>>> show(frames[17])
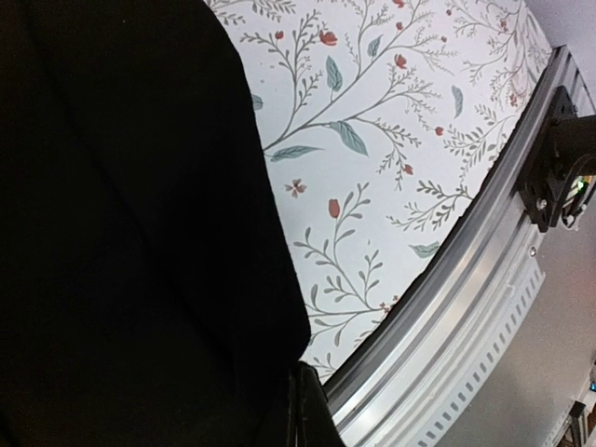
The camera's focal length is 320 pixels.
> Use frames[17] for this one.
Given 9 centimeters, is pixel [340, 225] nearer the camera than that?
No
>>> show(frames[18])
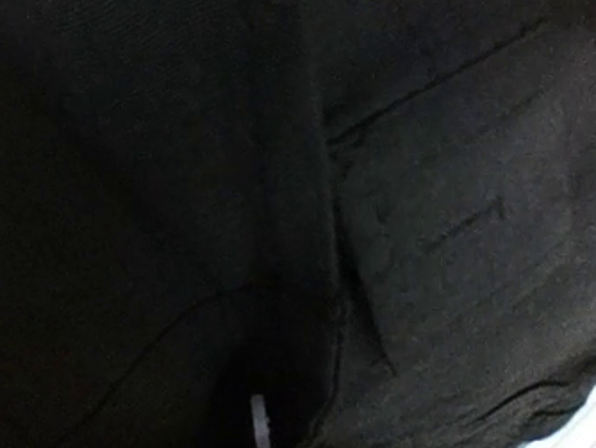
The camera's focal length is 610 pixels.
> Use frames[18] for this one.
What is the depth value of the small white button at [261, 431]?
8.8 centimeters
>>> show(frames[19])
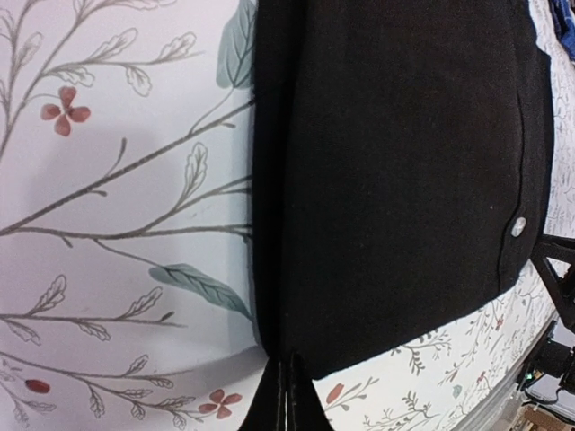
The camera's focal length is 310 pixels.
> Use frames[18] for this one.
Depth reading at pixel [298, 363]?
8.9 centimeters
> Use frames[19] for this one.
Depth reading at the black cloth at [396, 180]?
10.8 centimeters
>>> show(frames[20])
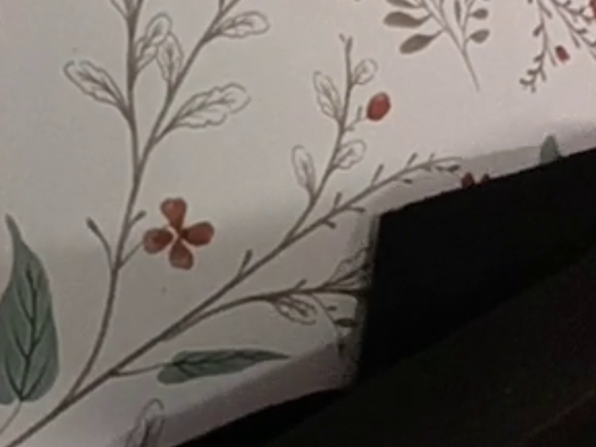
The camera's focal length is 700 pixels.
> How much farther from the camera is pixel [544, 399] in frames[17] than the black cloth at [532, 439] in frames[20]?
13.5 centimeters
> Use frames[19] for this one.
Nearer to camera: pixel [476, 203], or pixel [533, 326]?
Pixel [476, 203]
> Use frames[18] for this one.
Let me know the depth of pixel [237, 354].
8.6 centimeters
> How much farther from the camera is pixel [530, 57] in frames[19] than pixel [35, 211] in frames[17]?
5.0 centimeters
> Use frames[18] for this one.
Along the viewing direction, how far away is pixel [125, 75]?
6.2 centimeters
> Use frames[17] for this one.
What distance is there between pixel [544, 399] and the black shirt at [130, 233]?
51.1 centimeters
